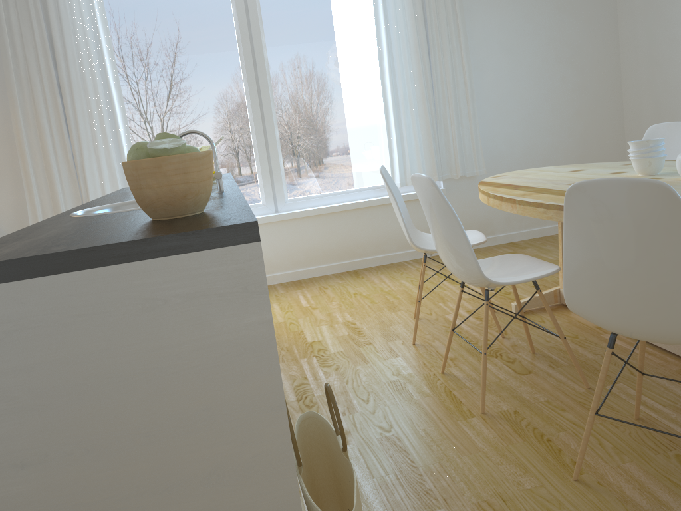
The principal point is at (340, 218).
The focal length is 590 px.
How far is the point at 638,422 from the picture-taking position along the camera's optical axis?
1.99 m

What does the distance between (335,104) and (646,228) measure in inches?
136

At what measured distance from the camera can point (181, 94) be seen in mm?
4402

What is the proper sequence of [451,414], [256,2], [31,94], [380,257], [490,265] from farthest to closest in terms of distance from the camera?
[380,257], [256,2], [31,94], [490,265], [451,414]

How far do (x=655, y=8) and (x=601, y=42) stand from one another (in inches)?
19.5

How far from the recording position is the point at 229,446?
3.75ft

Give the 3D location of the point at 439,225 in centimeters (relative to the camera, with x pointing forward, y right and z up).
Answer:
(223, 38, -3)

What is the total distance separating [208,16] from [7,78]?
1.45 metres

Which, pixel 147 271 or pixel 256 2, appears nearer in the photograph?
pixel 147 271

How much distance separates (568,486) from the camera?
5.59 ft

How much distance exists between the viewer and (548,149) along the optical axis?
16.3 ft

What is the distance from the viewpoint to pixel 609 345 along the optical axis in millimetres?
1672

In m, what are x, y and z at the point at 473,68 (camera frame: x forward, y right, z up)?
(4.75, 1.07, 1.20)

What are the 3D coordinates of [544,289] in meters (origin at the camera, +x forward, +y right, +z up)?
(3.58, 1.24, -0.43)

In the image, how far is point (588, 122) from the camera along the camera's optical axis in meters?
5.01

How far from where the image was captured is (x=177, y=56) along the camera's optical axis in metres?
4.37

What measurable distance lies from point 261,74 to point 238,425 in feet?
12.0

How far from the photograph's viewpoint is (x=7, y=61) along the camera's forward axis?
157 inches

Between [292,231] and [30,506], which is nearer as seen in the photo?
[30,506]

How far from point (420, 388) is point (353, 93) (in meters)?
2.80

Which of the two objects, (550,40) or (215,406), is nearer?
(215,406)

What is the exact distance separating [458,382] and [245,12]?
3.18m

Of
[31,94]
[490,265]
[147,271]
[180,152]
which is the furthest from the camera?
[31,94]
